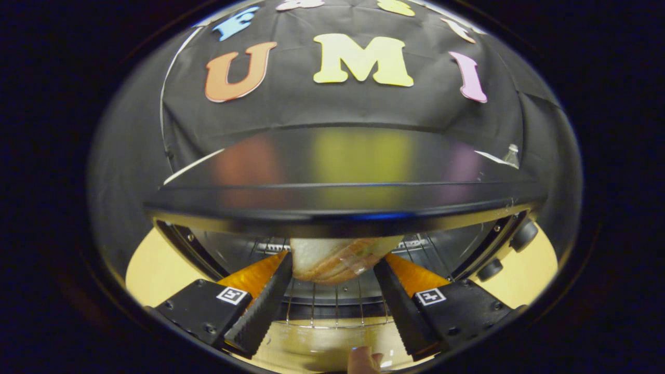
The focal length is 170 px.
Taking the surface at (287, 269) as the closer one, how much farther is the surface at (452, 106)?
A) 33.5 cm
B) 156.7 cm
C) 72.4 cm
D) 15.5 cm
A) 33.5 cm
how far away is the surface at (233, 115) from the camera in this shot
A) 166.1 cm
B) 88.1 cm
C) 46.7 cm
C) 46.7 cm
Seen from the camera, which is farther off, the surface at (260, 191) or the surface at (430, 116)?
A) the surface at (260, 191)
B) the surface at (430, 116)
B) the surface at (430, 116)
